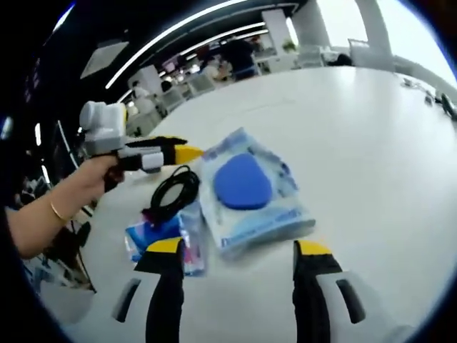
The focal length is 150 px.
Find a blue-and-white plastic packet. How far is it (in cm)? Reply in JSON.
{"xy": [257, 230], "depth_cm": 14.0}
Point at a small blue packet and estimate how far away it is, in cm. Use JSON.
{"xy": [157, 236], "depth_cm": 18.2}
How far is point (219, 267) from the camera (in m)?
0.146
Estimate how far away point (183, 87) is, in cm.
256.7
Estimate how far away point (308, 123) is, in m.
0.281
